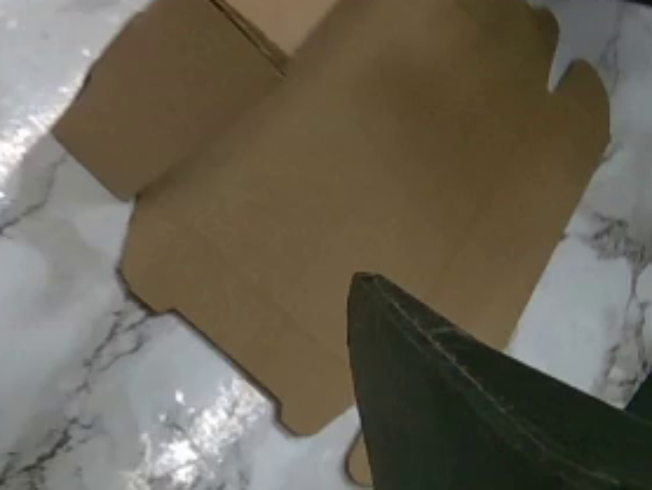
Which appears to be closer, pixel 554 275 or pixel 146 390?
pixel 146 390

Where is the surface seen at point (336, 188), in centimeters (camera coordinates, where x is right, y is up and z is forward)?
(0.2, 1.6, 25.5)

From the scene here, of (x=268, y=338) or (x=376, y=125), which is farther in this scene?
(x=376, y=125)

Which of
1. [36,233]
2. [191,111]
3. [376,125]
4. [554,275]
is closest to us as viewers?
[191,111]

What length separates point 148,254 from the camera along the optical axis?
0.220 metres

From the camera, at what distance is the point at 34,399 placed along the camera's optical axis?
200 millimetres

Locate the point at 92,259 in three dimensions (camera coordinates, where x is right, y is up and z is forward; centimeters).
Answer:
(-5.6, -0.3, 21.5)

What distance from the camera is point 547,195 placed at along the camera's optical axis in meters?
0.295

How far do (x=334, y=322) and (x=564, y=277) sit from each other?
84 mm

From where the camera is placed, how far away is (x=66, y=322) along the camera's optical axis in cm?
20.8

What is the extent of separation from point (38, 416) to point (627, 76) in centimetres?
23.0

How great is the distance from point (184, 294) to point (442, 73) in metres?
0.113

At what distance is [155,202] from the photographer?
0.738 ft

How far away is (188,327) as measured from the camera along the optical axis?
0.734 ft

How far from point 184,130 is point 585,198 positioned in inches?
6.35

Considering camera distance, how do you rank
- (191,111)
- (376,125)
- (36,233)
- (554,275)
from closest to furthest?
(191,111), (36,233), (376,125), (554,275)

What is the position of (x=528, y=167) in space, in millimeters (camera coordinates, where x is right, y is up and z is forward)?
(61, 24, 294)

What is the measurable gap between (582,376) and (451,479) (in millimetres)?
188

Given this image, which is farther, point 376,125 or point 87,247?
point 376,125

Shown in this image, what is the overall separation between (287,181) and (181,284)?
0.044 meters

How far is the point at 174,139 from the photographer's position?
189 millimetres

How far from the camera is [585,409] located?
0.098m

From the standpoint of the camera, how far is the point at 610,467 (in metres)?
0.079
